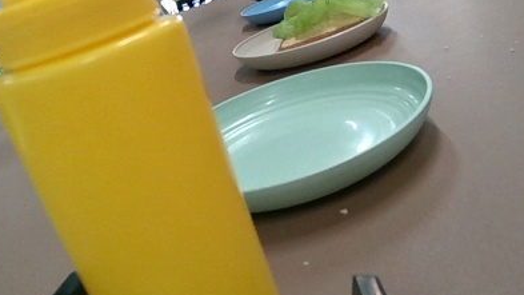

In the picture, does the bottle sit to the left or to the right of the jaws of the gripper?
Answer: left
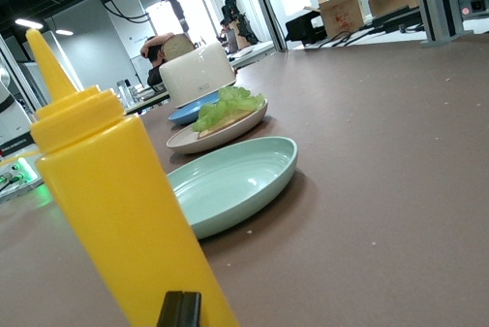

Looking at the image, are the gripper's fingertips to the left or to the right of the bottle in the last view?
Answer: right
